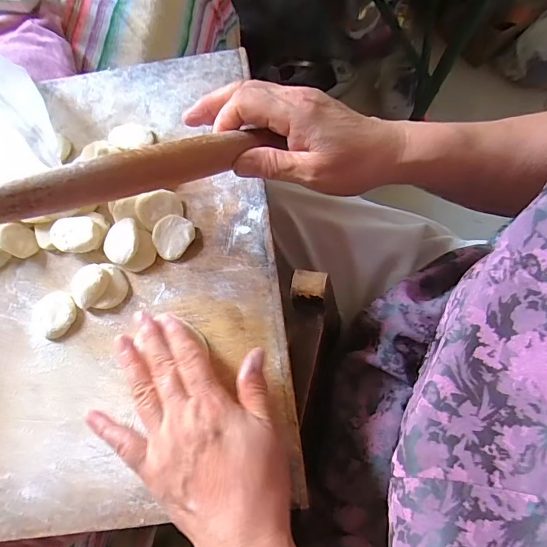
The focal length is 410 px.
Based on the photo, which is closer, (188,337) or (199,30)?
(188,337)

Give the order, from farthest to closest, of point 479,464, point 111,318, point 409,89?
point 409,89 → point 111,318 → point 479,464

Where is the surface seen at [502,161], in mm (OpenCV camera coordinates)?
(165, -79, 314)

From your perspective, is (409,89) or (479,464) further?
(409,89)

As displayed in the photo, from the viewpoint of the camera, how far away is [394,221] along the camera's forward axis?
1.401 ft

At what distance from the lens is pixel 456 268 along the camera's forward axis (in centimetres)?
38.5

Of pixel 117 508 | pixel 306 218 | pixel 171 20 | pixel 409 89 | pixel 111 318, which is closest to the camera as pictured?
pixel 117 508

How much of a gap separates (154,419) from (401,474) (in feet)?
0.511

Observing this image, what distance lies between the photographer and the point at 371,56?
1.098 meters

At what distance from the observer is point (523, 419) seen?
0.191 meters

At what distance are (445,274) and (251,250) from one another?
182 millimetres

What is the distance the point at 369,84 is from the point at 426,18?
0.587 ft

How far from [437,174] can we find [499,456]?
0.671 ft

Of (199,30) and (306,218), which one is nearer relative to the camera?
(306,218)

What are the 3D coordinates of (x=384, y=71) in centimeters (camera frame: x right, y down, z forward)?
(25.0, -45.2, 98.9)

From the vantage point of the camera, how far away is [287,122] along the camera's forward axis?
0.952 ft

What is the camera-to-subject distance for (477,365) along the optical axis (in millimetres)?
203

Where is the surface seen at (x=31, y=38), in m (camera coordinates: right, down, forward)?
(-0.261, -0.250, 0.456)

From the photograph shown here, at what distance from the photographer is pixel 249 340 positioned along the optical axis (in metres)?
0.303

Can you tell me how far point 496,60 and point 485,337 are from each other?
43.68 inches

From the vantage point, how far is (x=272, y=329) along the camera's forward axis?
11.98 inches

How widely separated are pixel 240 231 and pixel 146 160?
0.101m

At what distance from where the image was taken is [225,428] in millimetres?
243
